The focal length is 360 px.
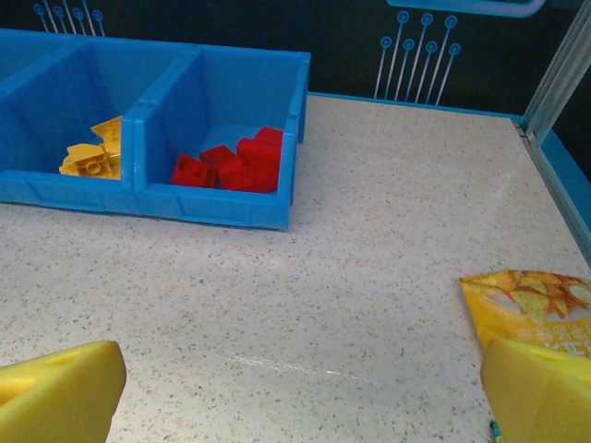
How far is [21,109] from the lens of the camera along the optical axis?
1.238 feet

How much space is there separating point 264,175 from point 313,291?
6.12 inches

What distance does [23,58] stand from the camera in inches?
19.42

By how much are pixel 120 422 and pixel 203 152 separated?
0.987ft

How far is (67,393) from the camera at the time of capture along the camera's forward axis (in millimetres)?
72

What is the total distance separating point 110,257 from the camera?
1.181 ft

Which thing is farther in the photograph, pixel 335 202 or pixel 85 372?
pixel 335 202

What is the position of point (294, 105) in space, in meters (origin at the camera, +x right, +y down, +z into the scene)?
(-0.003, -0.120, 0.363)

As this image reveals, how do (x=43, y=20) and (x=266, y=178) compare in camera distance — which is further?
(x=43, y=20)

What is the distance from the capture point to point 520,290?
0.318m

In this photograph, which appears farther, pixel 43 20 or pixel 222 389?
pixel 43 20

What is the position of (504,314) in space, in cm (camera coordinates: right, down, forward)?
(17.7, 7.6, 30.5)

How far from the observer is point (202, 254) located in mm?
367

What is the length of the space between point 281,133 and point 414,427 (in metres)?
0.353

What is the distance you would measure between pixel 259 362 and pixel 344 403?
7.3 cm

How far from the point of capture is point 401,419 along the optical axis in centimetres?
26.4

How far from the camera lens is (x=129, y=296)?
32.8 cm

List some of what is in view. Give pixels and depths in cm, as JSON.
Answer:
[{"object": "yellow snack packet", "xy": [527, 300], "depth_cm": 30.9}]
